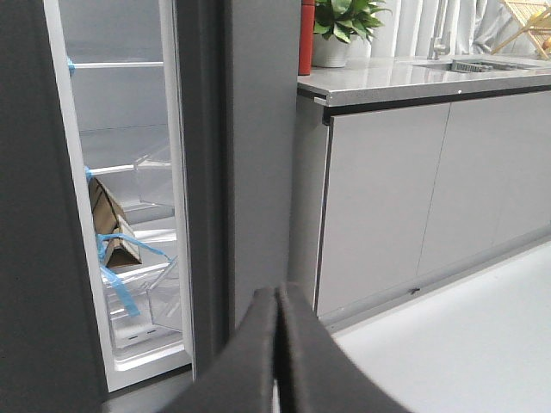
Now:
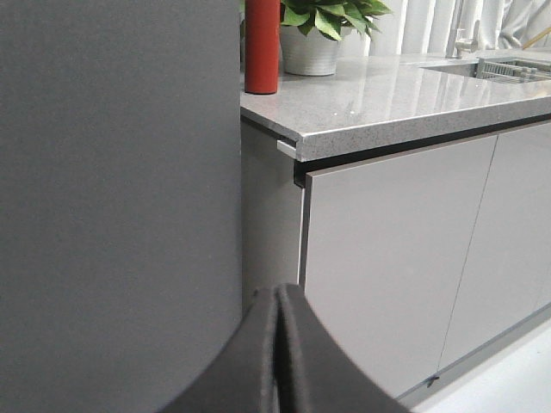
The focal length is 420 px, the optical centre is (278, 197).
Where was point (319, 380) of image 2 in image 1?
on the gripper
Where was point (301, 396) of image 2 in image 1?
on the gripper
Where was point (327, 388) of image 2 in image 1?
on the gripper
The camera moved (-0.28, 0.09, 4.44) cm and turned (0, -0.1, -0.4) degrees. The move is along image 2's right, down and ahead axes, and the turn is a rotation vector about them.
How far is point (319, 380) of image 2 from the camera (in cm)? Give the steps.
Same point in image 1: it moves with the camera, so can't triangulate
Depth ≈ 7.1 cm
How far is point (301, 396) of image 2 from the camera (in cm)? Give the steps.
Same point in image 1: it moves with the camera, so can't triangulate
Depth ≈ 6.6 cm
